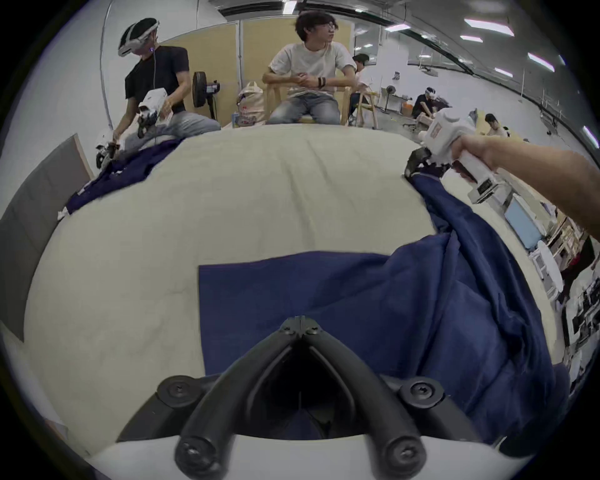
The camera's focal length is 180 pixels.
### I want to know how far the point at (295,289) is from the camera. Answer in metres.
0.190

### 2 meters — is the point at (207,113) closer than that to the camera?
yes

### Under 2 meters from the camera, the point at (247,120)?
yes

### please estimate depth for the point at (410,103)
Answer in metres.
4.775

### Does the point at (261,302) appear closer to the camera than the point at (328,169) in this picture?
yes

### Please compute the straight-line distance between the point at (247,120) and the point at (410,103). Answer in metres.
7.563

